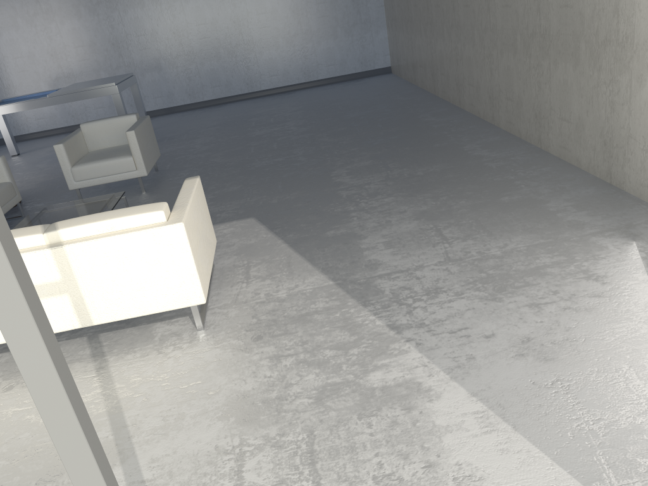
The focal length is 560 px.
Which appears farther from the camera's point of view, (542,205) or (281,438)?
(542,205)

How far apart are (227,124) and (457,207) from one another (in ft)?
16.2

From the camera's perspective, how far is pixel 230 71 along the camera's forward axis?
950 centimetres

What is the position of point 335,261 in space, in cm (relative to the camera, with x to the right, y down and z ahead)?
(7, 11, 333)

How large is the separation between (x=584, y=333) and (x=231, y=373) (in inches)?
59.3

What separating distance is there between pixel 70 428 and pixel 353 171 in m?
4.19

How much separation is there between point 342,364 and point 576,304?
3.58 ft

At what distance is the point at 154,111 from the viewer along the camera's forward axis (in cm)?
962

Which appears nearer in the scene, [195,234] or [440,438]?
[440,438]

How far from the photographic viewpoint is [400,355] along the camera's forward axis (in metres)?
2.39

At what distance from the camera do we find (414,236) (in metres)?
3.46

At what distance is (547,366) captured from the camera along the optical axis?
217 centimetres

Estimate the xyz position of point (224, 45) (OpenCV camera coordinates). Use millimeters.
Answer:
(-1657, -3288, 9331)

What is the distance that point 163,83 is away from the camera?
946 centimetres

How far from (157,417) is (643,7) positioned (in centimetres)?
323

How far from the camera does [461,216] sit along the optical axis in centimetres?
362

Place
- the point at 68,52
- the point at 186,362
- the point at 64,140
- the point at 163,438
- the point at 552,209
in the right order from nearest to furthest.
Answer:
the point at 163,438 < the point at 186,362 < the point at 552,209 < the point at 64,140 < the point at 68,52

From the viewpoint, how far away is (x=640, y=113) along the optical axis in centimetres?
327

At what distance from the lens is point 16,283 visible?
0.75m

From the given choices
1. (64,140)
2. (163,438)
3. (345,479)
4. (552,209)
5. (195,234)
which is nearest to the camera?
(345,479)

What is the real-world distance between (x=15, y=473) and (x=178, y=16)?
331 inches

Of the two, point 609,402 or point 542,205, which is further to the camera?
point 542,205

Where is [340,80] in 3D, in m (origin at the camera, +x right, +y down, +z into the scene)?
(0.28, -2.82, 9.74)
